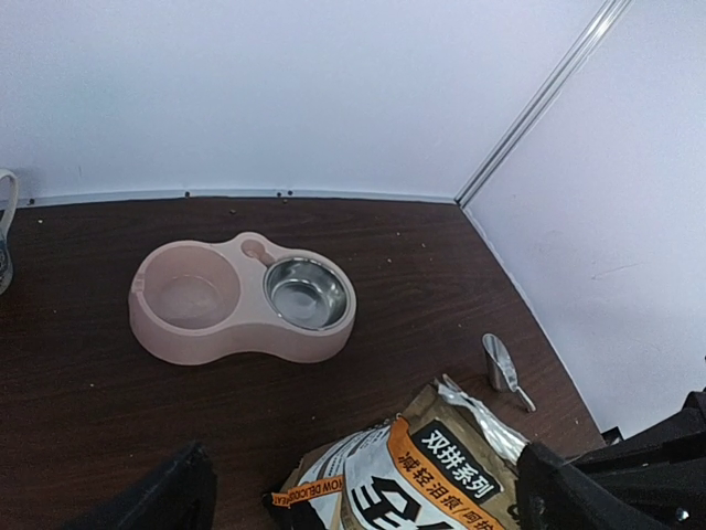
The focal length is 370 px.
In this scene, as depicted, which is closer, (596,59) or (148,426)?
(148,426)

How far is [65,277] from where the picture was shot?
1.237 feet

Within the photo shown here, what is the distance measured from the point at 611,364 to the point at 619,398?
0.081m

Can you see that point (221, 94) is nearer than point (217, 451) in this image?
No

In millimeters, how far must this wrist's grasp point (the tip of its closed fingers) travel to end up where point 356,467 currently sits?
141

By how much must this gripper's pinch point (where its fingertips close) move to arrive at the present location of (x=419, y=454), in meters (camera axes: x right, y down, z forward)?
(0.029, 0.039, 0.083)

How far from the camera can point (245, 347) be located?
1.439 ft

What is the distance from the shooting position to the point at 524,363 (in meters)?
0.664

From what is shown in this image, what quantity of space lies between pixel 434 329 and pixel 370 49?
47.3 cm

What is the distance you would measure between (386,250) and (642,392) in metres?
0.642

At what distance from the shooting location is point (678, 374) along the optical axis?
0.555 m

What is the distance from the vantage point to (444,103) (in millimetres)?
674

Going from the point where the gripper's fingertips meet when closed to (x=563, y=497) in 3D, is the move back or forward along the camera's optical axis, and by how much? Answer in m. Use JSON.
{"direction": "back", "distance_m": 0.027}

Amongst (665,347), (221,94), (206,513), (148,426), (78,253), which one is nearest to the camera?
(206,513)

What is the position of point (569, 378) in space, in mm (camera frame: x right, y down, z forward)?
(453, 222, 705)

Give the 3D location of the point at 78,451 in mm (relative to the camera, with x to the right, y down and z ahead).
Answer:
(-293, 181, 277)

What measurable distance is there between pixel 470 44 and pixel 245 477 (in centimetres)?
75.3

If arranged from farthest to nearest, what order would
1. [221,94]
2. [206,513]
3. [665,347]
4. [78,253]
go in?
[665,347] > [221,94] > [78,253] > [206,513]

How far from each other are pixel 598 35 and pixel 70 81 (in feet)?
3.257

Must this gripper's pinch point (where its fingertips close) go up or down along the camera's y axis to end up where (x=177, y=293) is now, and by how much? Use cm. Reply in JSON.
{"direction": "up", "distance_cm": 3.1}

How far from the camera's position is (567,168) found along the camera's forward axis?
735 mm

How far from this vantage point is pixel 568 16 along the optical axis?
573mm

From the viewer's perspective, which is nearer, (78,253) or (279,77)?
(78,253)

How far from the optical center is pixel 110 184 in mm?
490

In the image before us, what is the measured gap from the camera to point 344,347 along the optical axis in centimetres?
51.6

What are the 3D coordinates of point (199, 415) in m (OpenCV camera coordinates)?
(-0.182, 0.156, 0.368)

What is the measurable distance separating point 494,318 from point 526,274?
0.715 feet
